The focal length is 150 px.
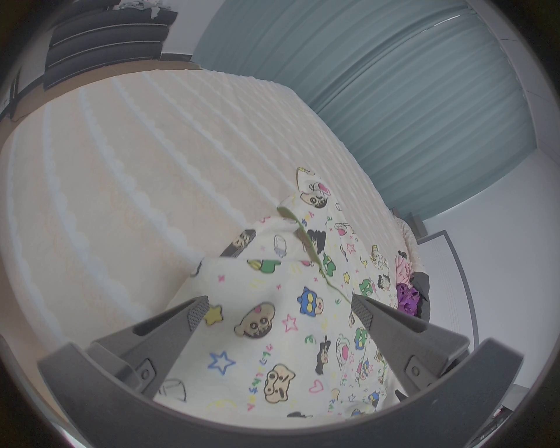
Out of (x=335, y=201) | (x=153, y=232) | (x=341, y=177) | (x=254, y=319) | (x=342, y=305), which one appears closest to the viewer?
(x=153, y=232)

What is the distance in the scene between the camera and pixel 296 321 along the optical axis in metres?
0.180

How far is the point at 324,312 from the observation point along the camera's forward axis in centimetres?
21.4

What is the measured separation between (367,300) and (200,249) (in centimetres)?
15.6

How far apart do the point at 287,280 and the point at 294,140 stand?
414 mm

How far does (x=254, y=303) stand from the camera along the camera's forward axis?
0.150m

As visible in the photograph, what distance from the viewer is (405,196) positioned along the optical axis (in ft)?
4.621

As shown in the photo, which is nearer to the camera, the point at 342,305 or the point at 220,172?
the point at 220,172

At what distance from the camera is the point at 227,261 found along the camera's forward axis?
0.470 feet

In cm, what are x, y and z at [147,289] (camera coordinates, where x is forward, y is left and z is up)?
(10.0, 11.7, -5.9)

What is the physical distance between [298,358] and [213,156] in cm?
31.3

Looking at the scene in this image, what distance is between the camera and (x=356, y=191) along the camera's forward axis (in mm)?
633

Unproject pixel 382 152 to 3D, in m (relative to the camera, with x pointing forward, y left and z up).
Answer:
(1.168, -0.965, 0.661)

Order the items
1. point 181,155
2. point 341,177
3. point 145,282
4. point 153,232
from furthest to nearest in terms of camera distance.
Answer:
1. point 341,177
2. point 181,155
3. point 153,232
4. point 145,282

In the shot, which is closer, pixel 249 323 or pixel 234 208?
pixel 249 323

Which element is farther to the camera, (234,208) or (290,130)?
(290,130)

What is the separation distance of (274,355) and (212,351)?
7.4 cm

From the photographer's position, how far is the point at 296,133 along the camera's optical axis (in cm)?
47.2

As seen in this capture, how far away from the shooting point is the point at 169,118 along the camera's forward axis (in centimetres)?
18.4

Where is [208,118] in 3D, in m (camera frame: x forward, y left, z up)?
(0.240, 0.138, 0.204)

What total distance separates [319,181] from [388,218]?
940 millimetres

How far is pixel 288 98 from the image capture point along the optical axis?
691 mm

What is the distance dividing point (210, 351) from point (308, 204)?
0.763 feet
